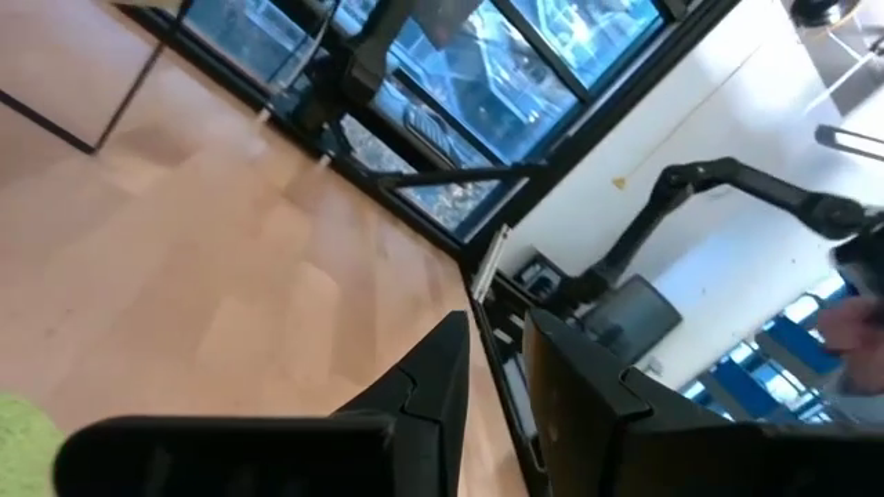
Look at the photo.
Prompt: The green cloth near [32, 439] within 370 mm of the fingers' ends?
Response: Yes

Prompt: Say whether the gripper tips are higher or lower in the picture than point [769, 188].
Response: Lower

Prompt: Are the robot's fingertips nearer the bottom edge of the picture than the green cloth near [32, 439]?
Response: No

